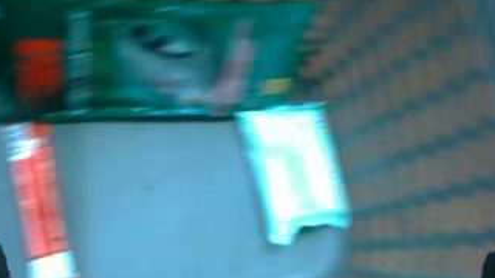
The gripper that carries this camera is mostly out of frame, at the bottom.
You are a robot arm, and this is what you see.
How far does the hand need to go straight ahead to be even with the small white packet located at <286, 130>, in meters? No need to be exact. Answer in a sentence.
Looking down the gripper's axis, the fingertips are behind the small white packet located at <286, 130> by 0.34m.

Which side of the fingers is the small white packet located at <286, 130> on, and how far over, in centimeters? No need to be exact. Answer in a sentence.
The TCP must translate sideways to align with the small white packet located at <286, 130>, by 3cm right.

